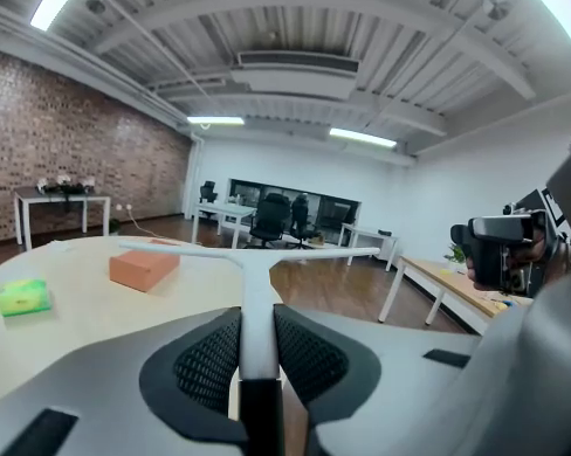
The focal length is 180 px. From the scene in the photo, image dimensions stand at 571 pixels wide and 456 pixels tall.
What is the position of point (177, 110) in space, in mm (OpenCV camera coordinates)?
(-2174, -2450, 2777)

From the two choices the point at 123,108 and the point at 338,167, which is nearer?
the point at 123,108

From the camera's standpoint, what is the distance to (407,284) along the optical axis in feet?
9.974

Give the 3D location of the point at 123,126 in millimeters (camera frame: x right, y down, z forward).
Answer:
(-2871, -1834, 2090)

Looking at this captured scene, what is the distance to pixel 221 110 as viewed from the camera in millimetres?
3454

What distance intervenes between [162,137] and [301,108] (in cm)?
321.4

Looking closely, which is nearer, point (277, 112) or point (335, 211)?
point (277, 112)

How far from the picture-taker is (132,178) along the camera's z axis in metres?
2.678

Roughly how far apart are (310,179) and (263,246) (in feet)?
7.539

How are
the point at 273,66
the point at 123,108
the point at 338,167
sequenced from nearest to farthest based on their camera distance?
the point at 273,66
the point at 123,108
the point at 338,167

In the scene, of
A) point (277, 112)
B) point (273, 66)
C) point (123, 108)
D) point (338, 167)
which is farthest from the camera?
point (338, 167)

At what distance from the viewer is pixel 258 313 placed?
106 mm

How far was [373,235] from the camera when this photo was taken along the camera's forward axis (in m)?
3.574

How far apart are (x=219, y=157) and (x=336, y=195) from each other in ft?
10.872

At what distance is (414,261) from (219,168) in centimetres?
467.5

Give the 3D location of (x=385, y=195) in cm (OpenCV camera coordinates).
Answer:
(259.2, -79.6, 430.9)

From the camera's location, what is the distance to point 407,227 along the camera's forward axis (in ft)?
12.387

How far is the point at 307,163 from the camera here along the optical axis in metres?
4.333

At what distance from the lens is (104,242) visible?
0.564 metres

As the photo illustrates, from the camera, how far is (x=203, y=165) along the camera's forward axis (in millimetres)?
4494

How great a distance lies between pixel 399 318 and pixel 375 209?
305.7 cm

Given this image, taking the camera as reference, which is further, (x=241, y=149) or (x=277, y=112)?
(x=241, y=149)

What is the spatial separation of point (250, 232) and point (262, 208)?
1.854 ft
